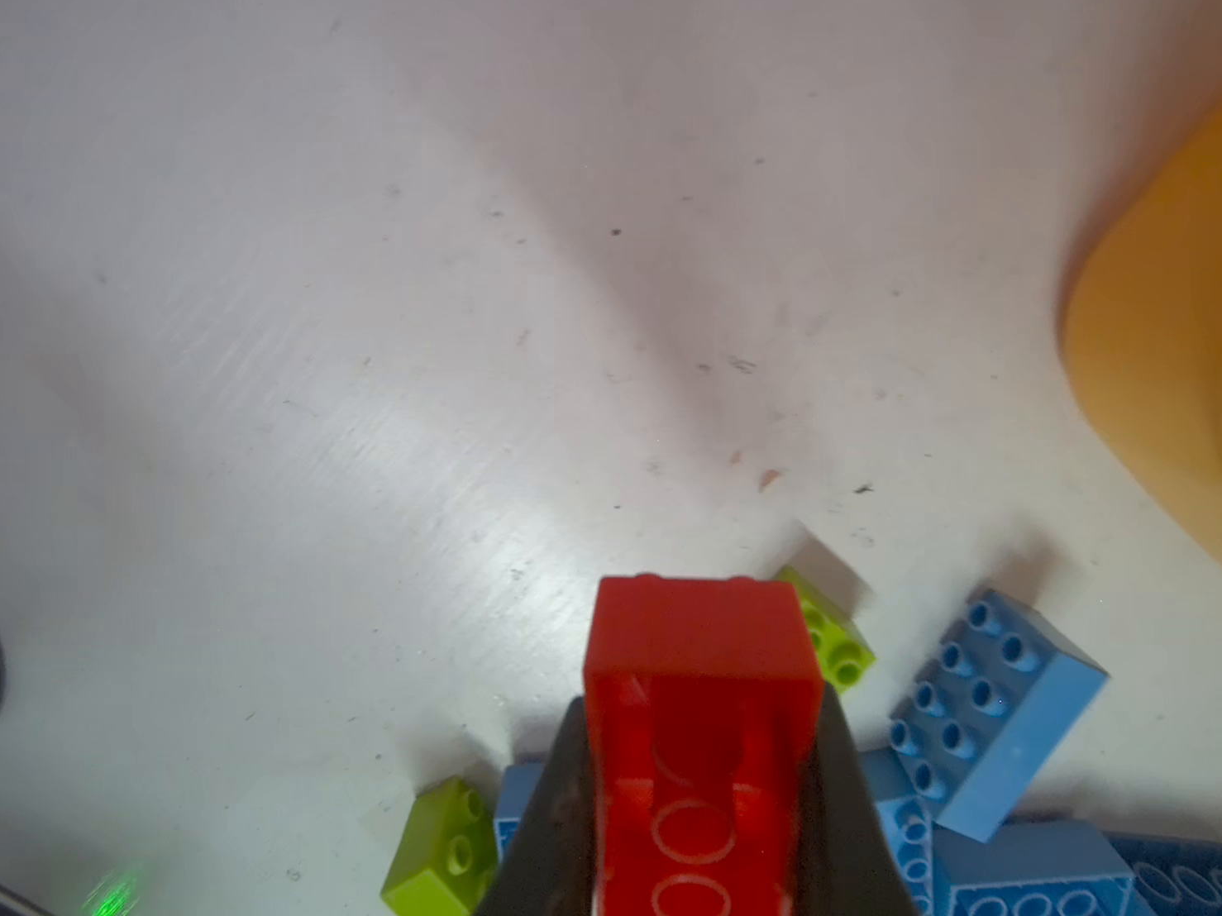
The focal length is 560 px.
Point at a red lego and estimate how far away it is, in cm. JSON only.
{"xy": [702, 672], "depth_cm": 7.4}
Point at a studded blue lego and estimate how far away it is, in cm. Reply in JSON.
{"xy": [1010, 683], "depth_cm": 16.8}
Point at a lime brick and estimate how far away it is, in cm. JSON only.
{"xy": [443, 865], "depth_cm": 17.1}
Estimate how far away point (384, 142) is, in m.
0.145
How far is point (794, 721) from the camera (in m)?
0.073
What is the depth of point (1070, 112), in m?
0.150
